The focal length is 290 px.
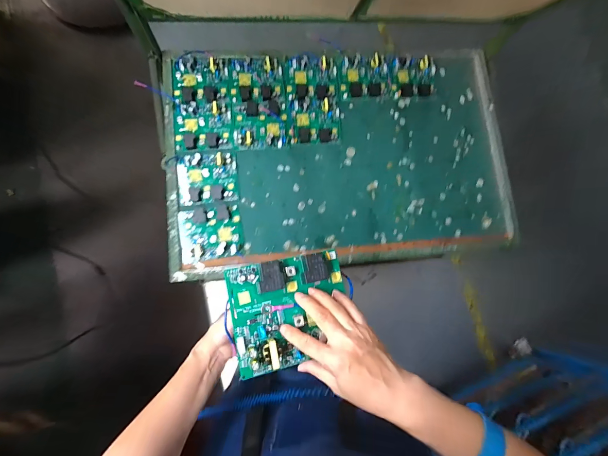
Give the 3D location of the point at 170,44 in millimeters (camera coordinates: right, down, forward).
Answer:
(-483, -666, 1043)

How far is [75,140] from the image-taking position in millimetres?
1233

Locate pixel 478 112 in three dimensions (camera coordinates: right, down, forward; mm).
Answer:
(465, -308, 765)

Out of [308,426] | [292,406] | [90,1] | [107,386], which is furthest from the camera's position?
[90,1]

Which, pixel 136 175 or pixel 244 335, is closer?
pixel 244 335

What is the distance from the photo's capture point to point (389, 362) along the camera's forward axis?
0.933ft

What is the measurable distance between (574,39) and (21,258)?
8.901ft

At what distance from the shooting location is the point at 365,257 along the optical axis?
0.676 meters

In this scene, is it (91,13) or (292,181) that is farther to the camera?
(91,13)

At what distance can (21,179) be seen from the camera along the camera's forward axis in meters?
1.028

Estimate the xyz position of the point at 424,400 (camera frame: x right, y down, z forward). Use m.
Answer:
(0.112, 0.160, 0.267)

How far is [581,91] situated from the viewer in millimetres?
1589

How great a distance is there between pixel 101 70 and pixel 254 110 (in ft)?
3.320

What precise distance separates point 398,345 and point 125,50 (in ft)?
5.483

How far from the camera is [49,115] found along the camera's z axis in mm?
1177

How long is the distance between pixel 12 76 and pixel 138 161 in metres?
0.496

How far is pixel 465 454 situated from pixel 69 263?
1.226 m

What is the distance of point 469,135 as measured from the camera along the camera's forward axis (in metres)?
0.762

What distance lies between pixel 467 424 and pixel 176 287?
1004 millimetres

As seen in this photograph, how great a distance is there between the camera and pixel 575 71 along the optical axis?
5.215 feet

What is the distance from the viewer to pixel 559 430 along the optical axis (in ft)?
2.469

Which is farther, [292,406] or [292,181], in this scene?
[292,181]

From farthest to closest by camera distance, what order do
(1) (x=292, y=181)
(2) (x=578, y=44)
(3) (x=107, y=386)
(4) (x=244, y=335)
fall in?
(2) (x=578, y=44)
(3) (x=107, y=386)
(1) (x=292, y=181)
(4) (x=244, y=335)
